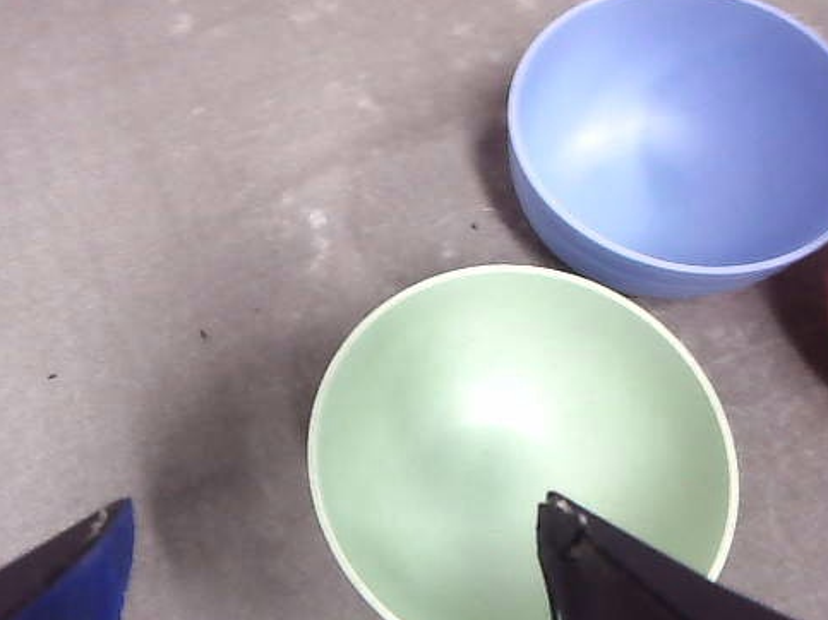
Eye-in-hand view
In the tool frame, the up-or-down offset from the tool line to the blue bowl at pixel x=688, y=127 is 4.6 cm up.
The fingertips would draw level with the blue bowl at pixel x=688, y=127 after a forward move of 29.4 cm.
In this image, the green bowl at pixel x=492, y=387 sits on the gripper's right.
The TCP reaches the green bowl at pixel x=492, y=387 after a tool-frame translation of 6.9 cm right, 5.8 cm down and 20.3 cm forward.
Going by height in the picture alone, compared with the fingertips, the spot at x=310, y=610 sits lower.
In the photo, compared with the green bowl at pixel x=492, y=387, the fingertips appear lower.
